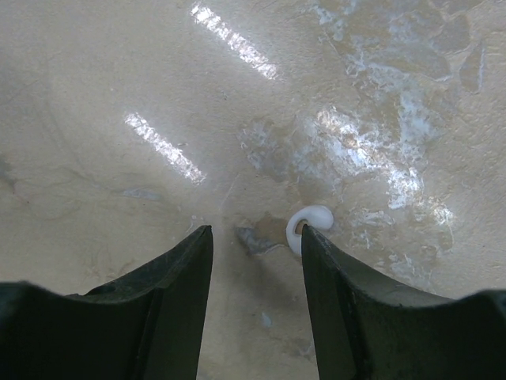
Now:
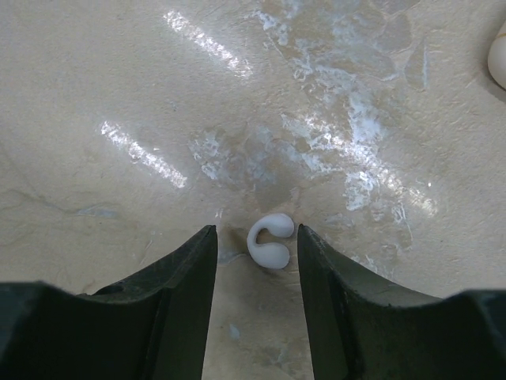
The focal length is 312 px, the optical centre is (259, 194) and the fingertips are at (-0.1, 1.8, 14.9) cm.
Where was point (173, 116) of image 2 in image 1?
[223, 105]
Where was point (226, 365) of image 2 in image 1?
[255, 352]
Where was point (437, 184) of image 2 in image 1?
[484, 188]
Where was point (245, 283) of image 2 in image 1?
[281, 274]
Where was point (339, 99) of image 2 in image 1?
[390, 97]
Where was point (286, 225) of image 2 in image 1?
[326, 218]
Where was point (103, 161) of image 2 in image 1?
[151, 145]
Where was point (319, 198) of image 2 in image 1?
[361, 194]
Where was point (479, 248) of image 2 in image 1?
out of view
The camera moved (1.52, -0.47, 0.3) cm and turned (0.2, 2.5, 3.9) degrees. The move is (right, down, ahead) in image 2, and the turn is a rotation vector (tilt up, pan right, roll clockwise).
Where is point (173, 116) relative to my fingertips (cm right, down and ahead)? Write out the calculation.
Same point in image 1: (223, 105)
Lens distortion: small
With the camera's turn undone = (223, 105) rotated by (-0.2, -2.5, -3.9) degrees = (203, 109)
Shift in x = 203 − 173 = 30 px
Pixels from centre = 203 − 259 = -56 px
Depth = (focal length × move right − pixels from centre × move ahead) / shift = (312 × 1.52 − (-56) × 0.3) / 30 = (474.24 − (-16.8)) / 30 = 491.04 / 30 = 16.4 cm
Right of the camera = (x − centre x) × depth / focal length = (173 − 259) × 16.4 / 312 = -4.5 cm
Down from the camera = (y − centre y) × depth / focal length = (116 − 194) × 16.4 / 312 = -4.1 cm
Offset = (right, down, depth) − fingertips = (-4.5, -4.1, 16.4) − (-0.1, 1.8, 14.9) = (-4.4, -5.9, 1.5) cm
Would the fingertips close on that exact spot? no
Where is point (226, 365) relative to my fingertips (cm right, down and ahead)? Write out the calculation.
Same point in image 1: (255, 352)
Lens distortion: small
With the camera's turn undone = (255, 352) rotated by (-0.2, -2.5, -3.9) degrees = (252, 354)
Shift in x = 252 − 226 = 26 px
Pixels from centre = 252 − 259 = -7 px
Depth = (focal length × move right − pixels from centre × move ahead) / shift = (312 × 1.52 − (-7) × 0.3) / 26 = (474.24 − (-2.1)) / 26 = 476.34 / 26 = 18.3 cm
Right of the camera = (x − centre x) × depth / focal length = (226 − 259) × 18.3 / 312 = -1.9 cm
Down from the camera = (y − centre y) × depth / focal length = (365 − 194) × 18.3 / 312 = 10.0 cm
Offset = (right, down, depth) − fingertips = (-1.9, 10.0, 18.3) − (-0.1, 1.8, 14.9) = (-1.8, 8.2, 3.4) cm
Would the fingertips close on that exact spot? no
